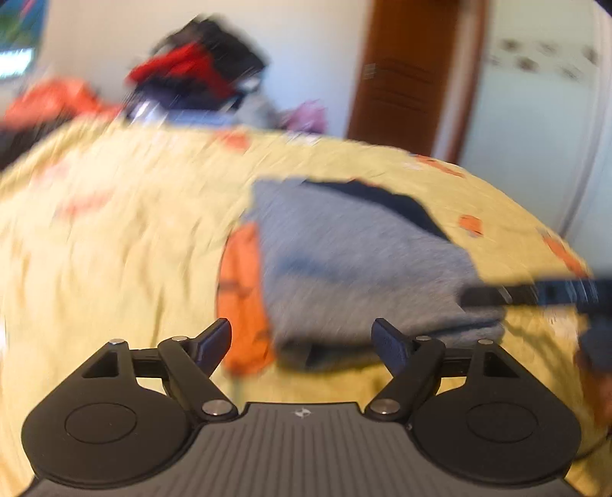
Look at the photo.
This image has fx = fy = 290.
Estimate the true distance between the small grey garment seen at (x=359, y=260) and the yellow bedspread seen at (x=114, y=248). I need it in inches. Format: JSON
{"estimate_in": 8.7}

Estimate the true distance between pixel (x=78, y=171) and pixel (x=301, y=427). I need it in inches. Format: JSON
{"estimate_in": 20.7}

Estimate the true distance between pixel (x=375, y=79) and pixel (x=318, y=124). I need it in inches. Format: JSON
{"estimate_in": 27.7}

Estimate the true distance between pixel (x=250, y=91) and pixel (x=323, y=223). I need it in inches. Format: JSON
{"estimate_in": 73.2}

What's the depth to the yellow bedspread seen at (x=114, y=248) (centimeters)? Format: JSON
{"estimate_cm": 23.0}

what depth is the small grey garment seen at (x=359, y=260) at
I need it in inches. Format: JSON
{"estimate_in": 8.5}

